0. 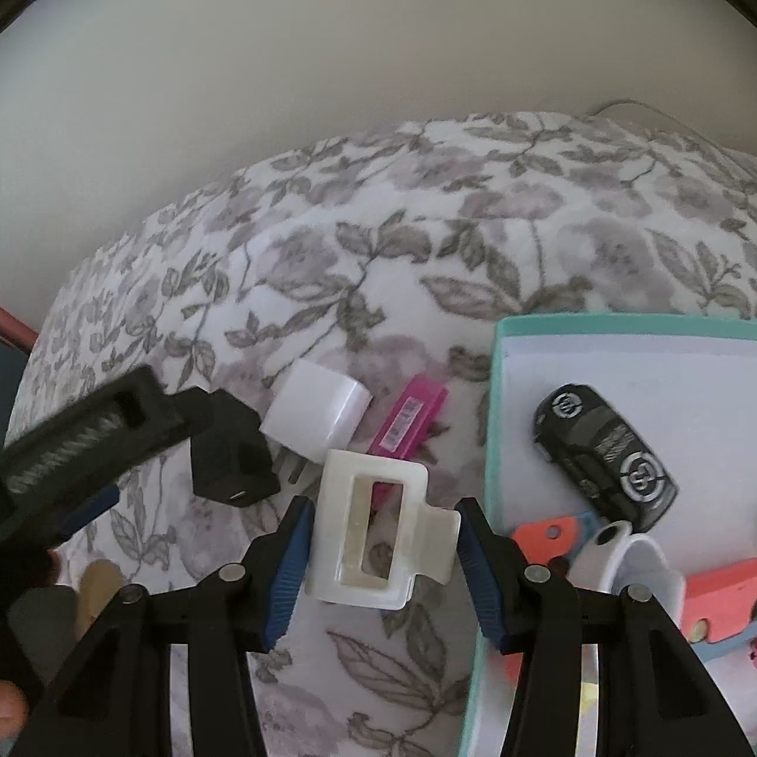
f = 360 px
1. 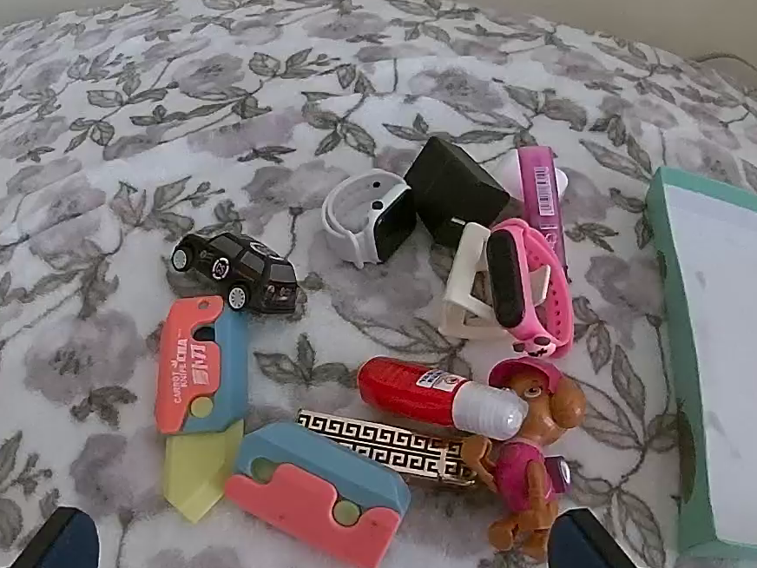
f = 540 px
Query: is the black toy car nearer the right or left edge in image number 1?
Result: left
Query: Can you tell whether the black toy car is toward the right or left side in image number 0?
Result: right
